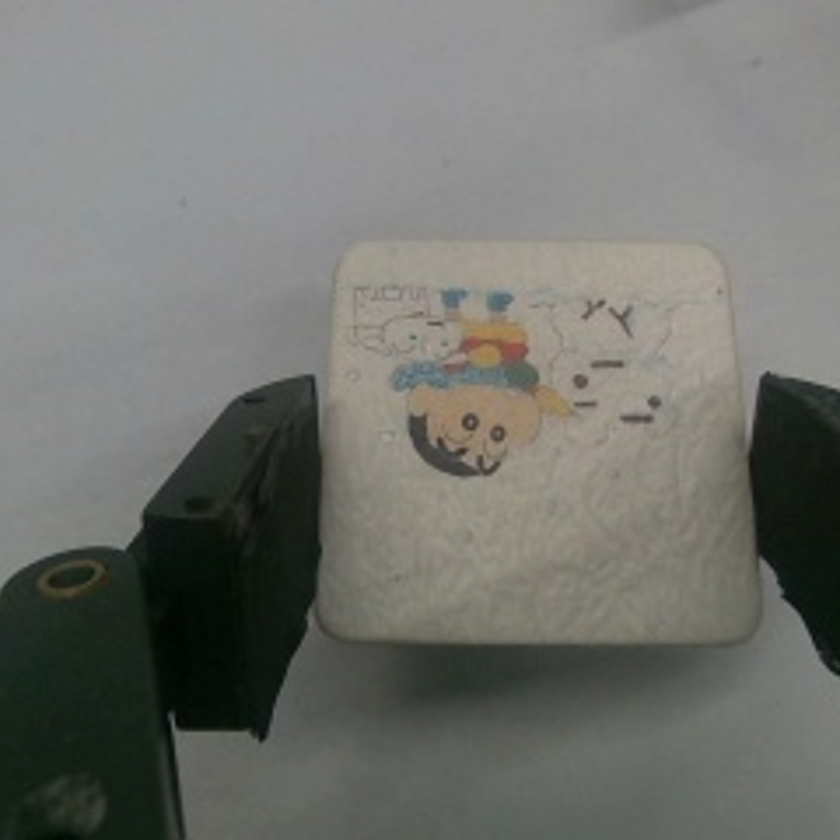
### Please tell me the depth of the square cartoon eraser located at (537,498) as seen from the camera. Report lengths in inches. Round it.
3 inches

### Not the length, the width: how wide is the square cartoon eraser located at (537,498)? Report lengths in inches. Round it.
2 inches

